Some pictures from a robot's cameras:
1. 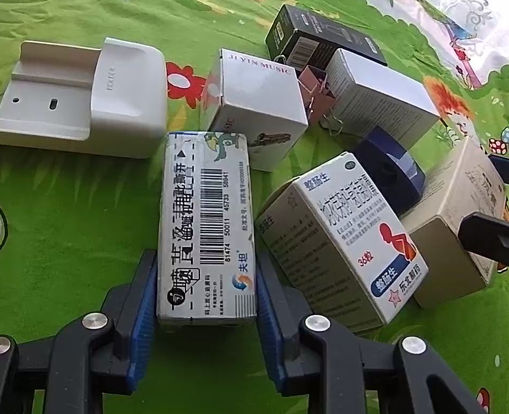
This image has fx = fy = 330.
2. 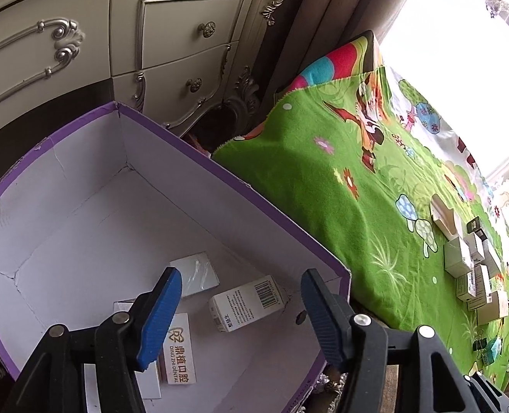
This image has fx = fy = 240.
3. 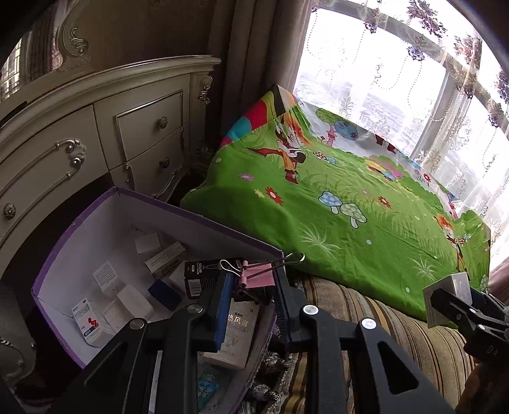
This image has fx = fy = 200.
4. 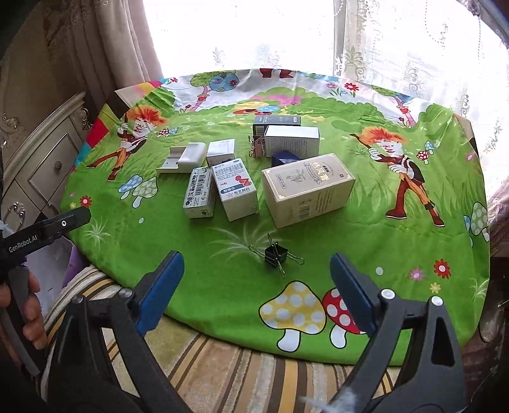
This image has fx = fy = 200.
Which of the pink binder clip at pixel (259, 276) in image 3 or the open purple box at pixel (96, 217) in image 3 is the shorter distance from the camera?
pink binder clip

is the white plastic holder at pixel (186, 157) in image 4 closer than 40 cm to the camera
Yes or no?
yes

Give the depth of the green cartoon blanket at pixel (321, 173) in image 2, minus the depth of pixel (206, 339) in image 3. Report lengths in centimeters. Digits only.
14.5

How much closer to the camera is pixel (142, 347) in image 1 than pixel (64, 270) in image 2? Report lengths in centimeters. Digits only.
12.3

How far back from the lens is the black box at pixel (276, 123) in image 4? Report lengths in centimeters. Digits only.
31.4

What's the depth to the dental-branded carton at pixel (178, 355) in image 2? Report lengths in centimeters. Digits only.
19.6

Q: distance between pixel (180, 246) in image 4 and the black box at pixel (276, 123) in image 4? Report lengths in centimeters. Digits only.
24.4

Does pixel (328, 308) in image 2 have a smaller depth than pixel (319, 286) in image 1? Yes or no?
yes

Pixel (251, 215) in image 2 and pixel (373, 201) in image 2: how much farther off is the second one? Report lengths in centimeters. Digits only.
3.4

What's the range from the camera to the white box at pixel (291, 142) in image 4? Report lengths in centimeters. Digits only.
28.1

